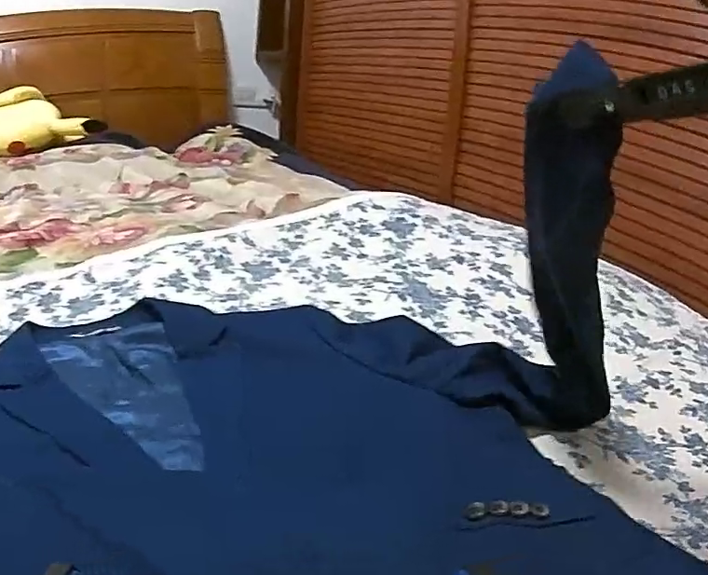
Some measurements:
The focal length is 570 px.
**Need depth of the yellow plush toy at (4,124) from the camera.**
130 cm.

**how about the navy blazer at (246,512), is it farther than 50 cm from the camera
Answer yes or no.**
No.

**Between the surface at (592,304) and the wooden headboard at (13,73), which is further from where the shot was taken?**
The wooden headboard at (13,73).

